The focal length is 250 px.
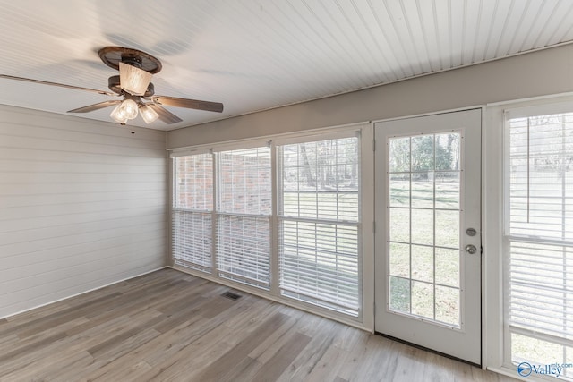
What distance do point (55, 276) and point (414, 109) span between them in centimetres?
475

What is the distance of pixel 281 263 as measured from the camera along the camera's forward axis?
10.7ft

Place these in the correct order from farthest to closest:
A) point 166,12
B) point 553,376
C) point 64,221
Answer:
point 64,221 > point 553,376 > point 166,12

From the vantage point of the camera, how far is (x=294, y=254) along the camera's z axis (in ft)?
10.3

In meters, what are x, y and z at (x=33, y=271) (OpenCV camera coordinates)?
(-3.17, 1.01, 3.18)

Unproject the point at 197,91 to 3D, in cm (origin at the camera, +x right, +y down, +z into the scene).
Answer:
(-94, -104, 267)

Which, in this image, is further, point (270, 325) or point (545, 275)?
point (270, 325)

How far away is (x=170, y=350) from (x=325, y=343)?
146cm

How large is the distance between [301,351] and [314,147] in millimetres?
2082

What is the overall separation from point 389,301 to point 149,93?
2.84 metres

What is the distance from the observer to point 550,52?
1850 mm

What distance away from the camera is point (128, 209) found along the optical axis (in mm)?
4098

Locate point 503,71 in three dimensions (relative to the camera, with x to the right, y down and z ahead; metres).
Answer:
(1.71, -0.95, 2.00)

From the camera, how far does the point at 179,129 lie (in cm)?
440

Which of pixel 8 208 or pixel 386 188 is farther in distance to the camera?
pixel 8 208

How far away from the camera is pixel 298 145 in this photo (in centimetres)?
305

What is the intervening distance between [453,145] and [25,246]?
16.0ft

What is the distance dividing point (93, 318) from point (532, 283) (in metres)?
4.28

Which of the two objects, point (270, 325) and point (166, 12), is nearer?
point (166, 12)

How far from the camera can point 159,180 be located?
4.54 metres

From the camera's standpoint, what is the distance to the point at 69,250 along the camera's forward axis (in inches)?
137

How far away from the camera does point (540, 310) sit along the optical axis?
6.27 ft

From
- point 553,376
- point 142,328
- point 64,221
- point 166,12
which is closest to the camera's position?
point 166,12
